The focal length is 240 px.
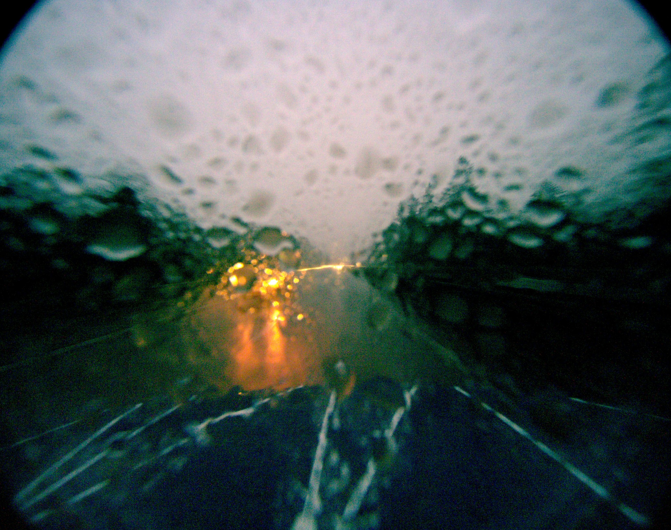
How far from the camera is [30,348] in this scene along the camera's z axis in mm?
5382

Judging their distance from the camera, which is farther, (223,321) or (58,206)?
(58,206)

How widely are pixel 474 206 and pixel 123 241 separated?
66809 mm

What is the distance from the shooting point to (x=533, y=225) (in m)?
42.2

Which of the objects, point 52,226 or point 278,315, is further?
point 52,226

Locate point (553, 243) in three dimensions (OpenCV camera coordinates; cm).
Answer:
(2853, -321, 3099)

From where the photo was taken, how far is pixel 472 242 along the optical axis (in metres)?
56.8

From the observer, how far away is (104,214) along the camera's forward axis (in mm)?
26522

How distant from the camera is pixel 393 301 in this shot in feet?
33.4

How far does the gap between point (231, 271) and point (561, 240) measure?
79.3 m

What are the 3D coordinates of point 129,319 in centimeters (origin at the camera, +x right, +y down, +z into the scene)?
(-733, 184, 832)

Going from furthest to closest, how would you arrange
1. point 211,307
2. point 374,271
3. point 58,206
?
point 58,206 > point 374,271 > point 211,307

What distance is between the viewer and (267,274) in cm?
1340

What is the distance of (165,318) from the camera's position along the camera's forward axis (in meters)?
8.24

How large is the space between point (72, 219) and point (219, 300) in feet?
88.4

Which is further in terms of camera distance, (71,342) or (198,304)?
(198,304)

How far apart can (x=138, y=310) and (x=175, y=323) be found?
433 centimetres

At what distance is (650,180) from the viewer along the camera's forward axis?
21.5m

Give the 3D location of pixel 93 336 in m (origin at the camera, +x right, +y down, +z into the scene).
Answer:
(-6.49, 1.84, 6.27)

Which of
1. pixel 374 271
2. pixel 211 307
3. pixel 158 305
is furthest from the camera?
pixel 374 271

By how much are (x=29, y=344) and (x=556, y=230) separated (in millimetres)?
43324

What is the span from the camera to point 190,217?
61592mm

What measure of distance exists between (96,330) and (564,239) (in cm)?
4269
